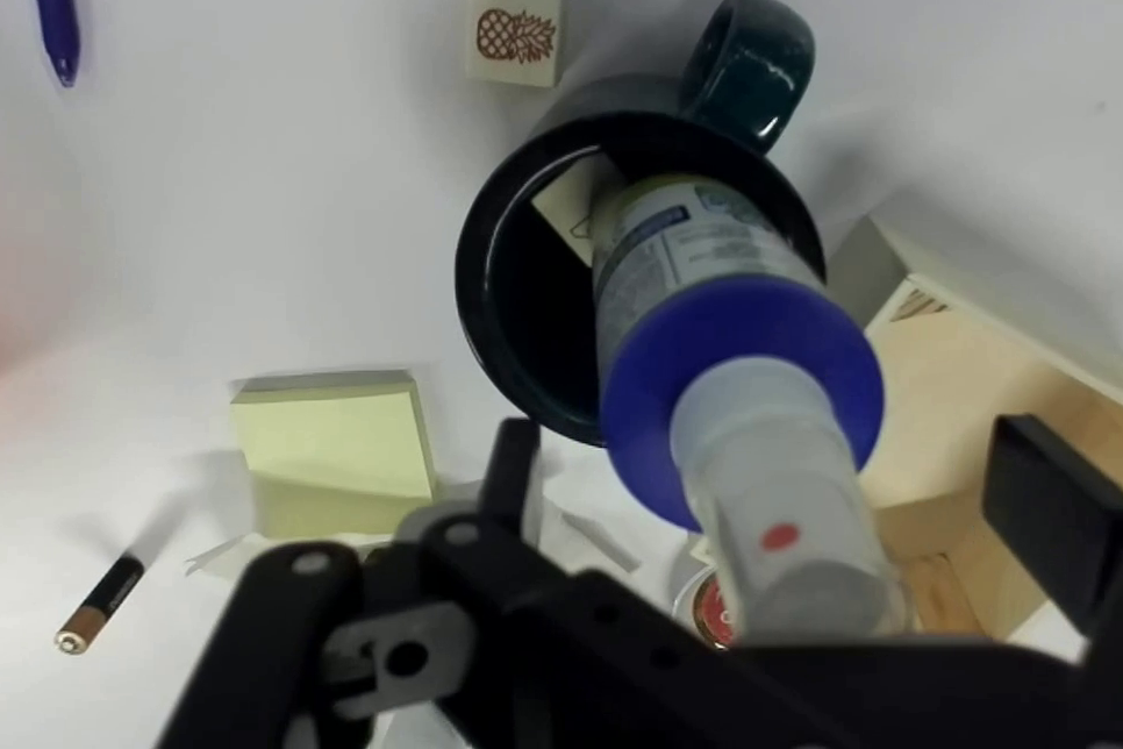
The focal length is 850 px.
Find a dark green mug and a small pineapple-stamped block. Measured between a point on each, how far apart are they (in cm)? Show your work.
Dark green mug: pixel (521, 318), depth ~ 26.2 cm
Small pineapple-stamped block: pixel (515, 34), depth ~ 27.0 cm
Difference in the image plane ~ 9.0 cm
Depth difference = 27.0 - 26.2 = 0.8 cm
Total distance = sqrt(difference in the image plane**2 + depth difference**2) = sqrt(9.0**2 + 0.8**2) = 9.0 cm
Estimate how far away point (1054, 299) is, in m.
0.336
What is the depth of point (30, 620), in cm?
43.4
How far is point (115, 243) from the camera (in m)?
0.339
